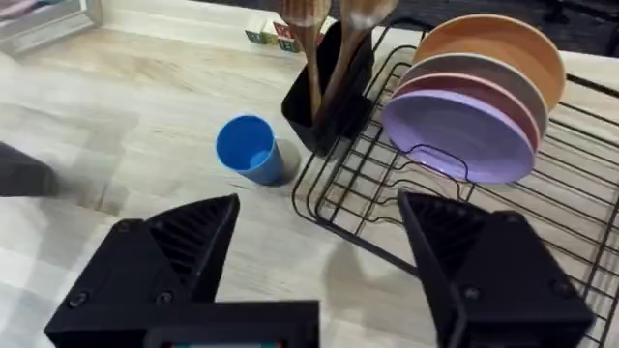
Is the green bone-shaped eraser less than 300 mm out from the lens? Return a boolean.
There isn't a green bone-shaped eraser in this view.
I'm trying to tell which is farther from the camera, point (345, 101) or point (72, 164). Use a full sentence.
Of point (345, 101) and point (72, 164), the more distant from the viewpoint is point (72, 164).
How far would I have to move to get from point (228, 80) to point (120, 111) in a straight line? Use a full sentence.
The 3D distance between point (228, 80) and point (120, 111) comes to 194 mm.
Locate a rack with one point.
(388, 232)
